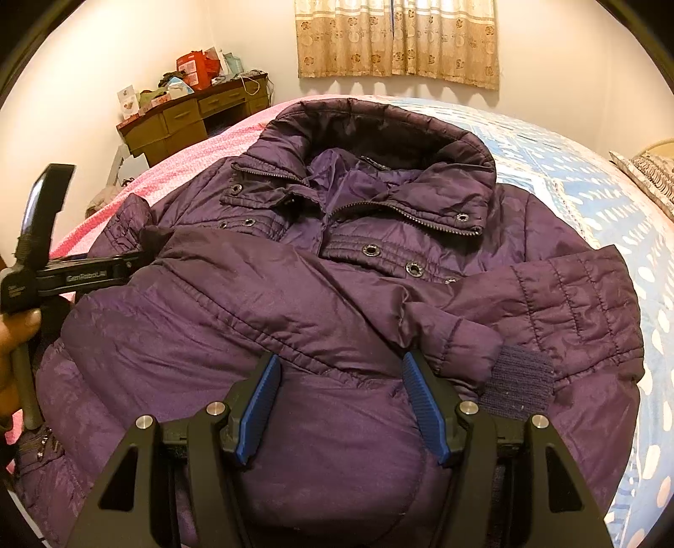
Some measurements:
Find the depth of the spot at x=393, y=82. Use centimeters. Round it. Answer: The camera is 138 centimeters from the spot at x=393, y=82.
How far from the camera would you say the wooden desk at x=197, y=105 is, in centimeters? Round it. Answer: About 112 centimeters from the camera.
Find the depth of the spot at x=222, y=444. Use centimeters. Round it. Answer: It's about 6 centimeters away.
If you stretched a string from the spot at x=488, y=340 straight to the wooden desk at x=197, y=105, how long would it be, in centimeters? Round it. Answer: That's roughly 181 centimeters.
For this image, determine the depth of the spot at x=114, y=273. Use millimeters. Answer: Somewhere near 155 millimeters.
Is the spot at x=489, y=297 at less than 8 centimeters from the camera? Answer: No
